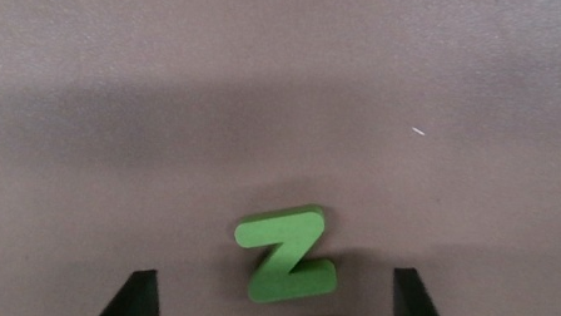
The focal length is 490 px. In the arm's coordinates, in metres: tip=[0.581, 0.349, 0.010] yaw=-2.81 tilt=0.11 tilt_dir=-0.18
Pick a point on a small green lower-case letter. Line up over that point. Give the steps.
Small green lower-case letter: pixel (283, 276)
Where the gripper would land: (278, 276)
Offset right in the picture: about 0.002 m
Offset up in the picture: about 0.000 m
Picture right, in the arm's axes = (cos(yaw), sin(yaw)) = (cos(-2.81), sin(-2.81)) = (-0.946, -0.326)
Picture up, in the arm's axes = (-sin(yaw), cos(yaw)) = (0.326, -0.946)
Move = offset right * picture right + offset up * picture up = 0.002 * (-0.946, -0.326) + 0.000 * (0.326, -0.946) = (-0.002, -0.001) m
New position = tip + move = (0.581, 0.349) + (-0.002, -0.001) = (0.579, 0.348) m
Length of the move = sqrt((-0.002)^2 + (-0.001)^2) = 0.002 m
Already lined up (within 0.02 m)? 0.002 < 0.02, so yes
